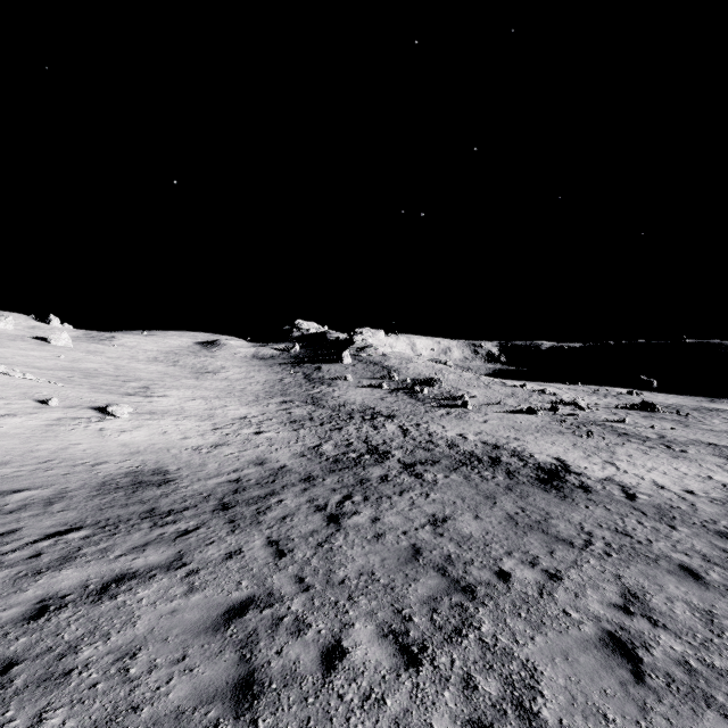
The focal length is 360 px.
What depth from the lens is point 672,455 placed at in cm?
2375

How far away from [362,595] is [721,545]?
1007 centimetres

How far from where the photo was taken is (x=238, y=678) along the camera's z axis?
4.49 m

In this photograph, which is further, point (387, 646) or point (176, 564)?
point (176, 564)

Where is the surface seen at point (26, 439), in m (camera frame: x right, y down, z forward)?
(-16.26, 3.65, 17.55)

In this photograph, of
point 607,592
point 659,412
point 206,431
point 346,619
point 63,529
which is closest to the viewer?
point 346,619

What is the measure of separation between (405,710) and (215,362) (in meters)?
82.2

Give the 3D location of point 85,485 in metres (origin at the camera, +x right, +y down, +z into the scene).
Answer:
(-10.15, 4.42, 13.29)

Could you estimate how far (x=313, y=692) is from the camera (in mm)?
4285

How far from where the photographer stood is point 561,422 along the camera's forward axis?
3641cm

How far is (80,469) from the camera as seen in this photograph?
15016 mm

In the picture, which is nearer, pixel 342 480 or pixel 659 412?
pixel 342 480

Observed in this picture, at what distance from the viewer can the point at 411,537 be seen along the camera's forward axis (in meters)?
9.39

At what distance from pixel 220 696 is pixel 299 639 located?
1.31 meters

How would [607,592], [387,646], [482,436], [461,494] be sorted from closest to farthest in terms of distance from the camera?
[387,646] → [607,592] → [461,494] → [482,436]

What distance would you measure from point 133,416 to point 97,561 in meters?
20.5

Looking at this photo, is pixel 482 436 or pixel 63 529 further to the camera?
pixel 482 436

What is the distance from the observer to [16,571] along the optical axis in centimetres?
709

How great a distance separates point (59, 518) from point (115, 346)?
73.9 metres

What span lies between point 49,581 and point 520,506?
1245cm

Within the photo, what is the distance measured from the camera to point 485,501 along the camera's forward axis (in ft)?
42.3

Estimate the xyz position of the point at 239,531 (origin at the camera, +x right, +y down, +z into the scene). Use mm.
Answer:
(-3278, 4415, 9578)

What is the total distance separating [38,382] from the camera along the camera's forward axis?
27047 mm
